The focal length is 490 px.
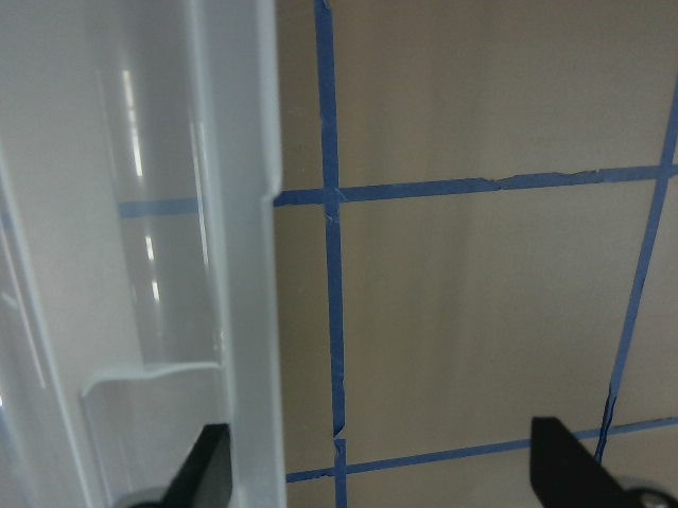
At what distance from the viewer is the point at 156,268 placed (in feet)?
1.050

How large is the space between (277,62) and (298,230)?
104 millimetres

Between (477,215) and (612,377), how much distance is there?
20.6cm

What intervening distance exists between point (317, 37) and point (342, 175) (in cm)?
8.2

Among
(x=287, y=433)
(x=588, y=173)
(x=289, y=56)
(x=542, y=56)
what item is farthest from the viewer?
(x=287, y=433)

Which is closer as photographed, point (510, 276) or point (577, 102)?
point (577, 102)

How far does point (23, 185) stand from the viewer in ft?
0.944

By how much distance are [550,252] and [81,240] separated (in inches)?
12.56

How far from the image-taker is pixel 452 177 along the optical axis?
1.071ft

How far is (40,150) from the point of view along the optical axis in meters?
0.282

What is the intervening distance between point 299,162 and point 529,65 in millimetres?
155

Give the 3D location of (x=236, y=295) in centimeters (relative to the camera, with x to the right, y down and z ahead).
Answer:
(-7.0, 2.8, 33.6)

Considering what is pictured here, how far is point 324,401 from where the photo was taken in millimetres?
383

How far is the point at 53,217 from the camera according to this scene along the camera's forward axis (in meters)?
0.298

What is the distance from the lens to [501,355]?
0.392 metres

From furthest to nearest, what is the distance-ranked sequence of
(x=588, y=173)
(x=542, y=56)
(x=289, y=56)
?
(x=588, y=173)
(x=542, y=56)
(x=289, y=56)

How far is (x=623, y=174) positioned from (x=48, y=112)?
0.369 meters

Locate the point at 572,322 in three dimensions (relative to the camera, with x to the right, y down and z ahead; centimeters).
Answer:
(18.5, 5.5, 39.0)

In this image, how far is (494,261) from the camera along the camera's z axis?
35.7 centimetres

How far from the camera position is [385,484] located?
428 mm

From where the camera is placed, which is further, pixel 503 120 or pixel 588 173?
pixel 588 173

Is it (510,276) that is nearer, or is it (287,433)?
(510,276)

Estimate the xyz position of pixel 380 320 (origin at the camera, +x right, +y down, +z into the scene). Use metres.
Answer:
(0.030, 0.049, 0.362)
